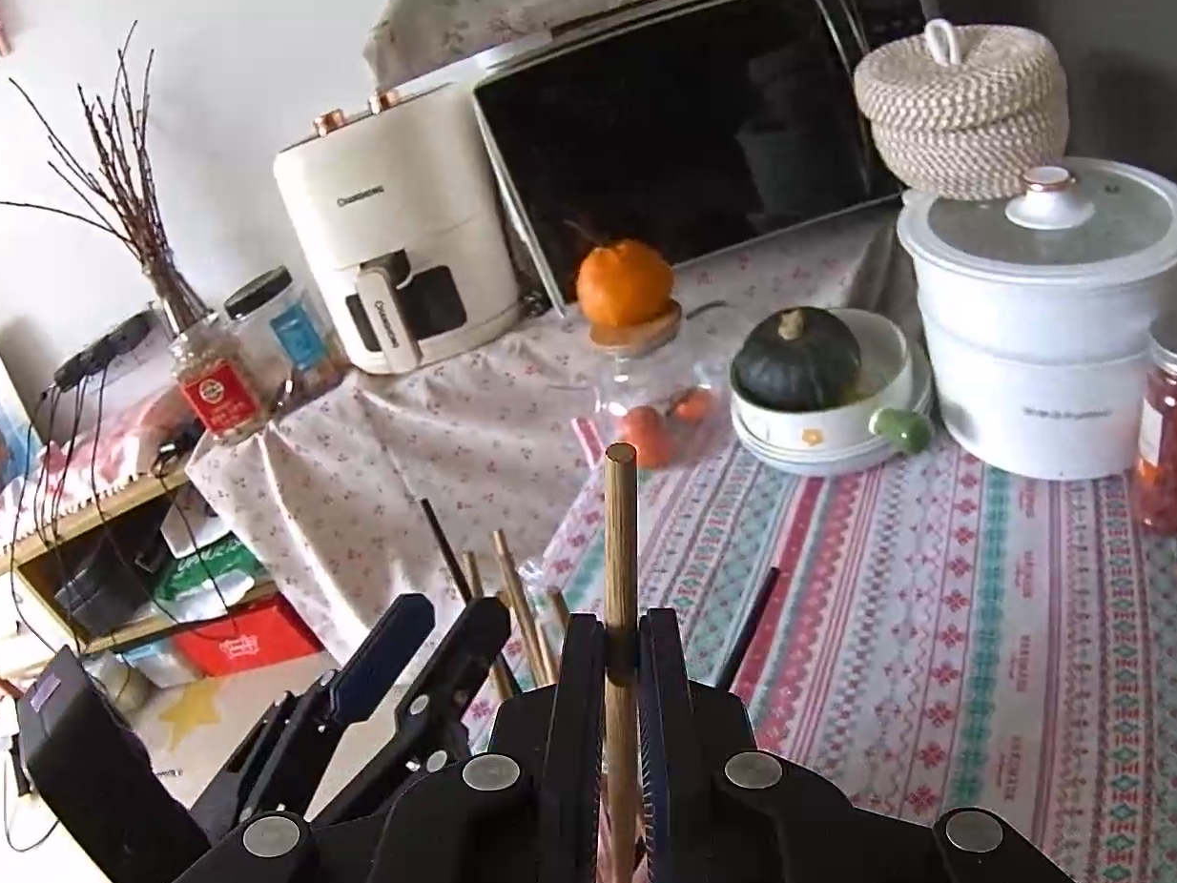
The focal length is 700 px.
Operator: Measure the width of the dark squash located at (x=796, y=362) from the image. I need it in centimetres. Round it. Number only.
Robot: 11
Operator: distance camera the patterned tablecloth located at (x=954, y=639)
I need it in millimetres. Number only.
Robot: 401
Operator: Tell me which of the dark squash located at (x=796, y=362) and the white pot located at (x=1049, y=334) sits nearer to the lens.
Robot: white pot
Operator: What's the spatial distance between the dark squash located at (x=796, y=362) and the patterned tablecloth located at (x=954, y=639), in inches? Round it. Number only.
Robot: 10
